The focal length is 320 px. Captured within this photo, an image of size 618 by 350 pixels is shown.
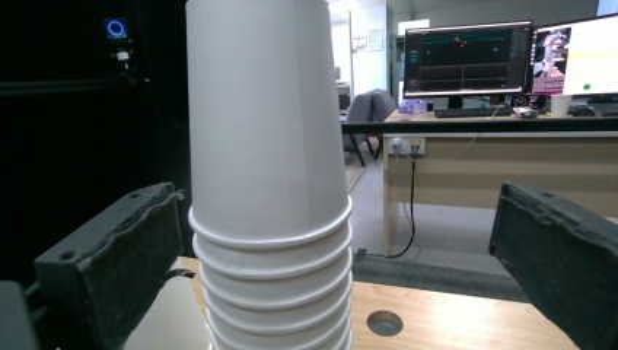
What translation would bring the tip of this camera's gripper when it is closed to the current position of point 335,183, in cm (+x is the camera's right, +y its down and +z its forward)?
(0.4, -0.3, 3.6)

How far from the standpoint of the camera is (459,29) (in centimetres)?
159.5

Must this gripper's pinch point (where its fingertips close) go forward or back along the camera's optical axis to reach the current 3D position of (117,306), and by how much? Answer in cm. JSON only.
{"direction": "back", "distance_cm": 5.6}

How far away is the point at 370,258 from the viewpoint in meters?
1.727

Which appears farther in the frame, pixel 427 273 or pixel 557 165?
pixel 427 273

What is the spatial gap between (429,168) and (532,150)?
0.427 metres

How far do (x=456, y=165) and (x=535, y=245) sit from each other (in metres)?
1.533

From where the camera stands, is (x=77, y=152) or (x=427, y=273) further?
(x=427, y=273)

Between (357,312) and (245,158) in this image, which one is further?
(357,312)

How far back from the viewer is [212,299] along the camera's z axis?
16.2 cm

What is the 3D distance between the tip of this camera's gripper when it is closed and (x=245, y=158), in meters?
0.041

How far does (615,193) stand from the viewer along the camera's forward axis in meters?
1.305

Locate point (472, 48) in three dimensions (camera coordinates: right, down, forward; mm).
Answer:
(846, -645, 1613)

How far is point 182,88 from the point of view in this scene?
147.8 centimetres

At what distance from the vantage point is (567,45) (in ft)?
4.940

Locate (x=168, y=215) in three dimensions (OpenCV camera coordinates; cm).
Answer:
(-3.2, 0.9, 7.3)

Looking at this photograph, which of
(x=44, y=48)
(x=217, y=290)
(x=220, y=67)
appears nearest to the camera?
(x=220, y=67)

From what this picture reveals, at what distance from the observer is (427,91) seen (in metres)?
1.708

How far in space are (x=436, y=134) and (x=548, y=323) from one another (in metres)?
1.115

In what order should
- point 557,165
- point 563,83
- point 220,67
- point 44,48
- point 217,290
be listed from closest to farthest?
point 220,67, point 217,290, point 44,48, point 557,165, point 563,83

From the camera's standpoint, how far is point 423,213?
220.0 cm

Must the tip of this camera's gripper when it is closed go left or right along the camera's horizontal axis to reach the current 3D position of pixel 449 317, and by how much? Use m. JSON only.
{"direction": "right", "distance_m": 0.191}

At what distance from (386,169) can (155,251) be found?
1.584 meters

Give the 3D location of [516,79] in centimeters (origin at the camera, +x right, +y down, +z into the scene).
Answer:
(108.0, -49.2, 162.6)

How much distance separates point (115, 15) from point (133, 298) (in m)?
1.558

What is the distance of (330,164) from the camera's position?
0.144 meters

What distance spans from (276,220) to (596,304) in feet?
0.332
